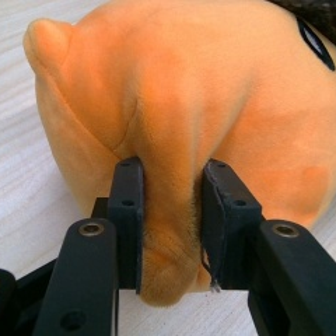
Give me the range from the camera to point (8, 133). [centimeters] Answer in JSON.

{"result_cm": 17}

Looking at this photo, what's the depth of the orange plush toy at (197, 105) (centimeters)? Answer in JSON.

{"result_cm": 9}

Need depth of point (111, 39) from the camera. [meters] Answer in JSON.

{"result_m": 0.10}

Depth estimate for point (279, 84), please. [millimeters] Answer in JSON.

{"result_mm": 99}

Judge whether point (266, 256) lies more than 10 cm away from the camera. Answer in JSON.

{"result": false}

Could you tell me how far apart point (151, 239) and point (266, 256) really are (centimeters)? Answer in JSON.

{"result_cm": 4}

